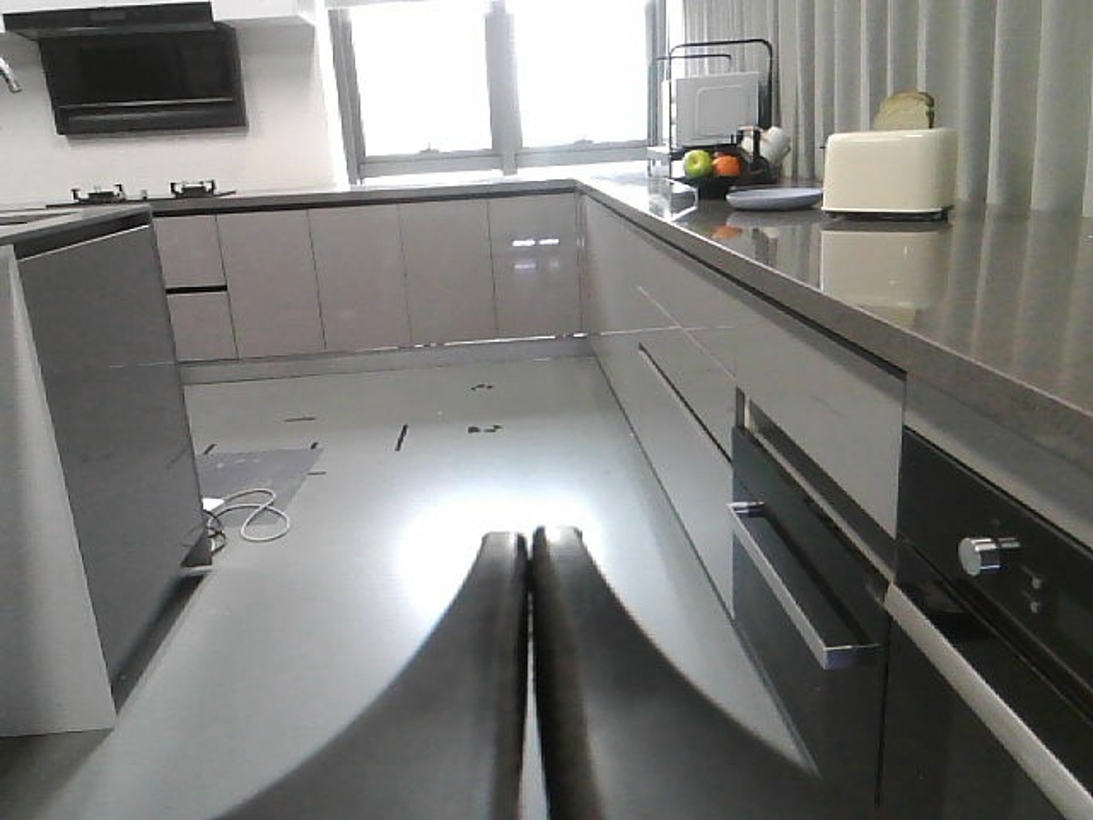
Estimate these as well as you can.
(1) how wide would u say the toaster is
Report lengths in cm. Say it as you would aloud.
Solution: Fourteen centimetres.
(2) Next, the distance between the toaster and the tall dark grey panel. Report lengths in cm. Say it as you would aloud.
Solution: One hundred fifty-four centimetres.
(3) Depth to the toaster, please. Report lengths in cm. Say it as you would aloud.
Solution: One hundred forty-nine centimetres.
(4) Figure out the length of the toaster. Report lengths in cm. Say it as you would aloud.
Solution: Twenty-three centimetres.
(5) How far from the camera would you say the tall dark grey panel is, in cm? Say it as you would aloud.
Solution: One hundred sixty-five centimetres.
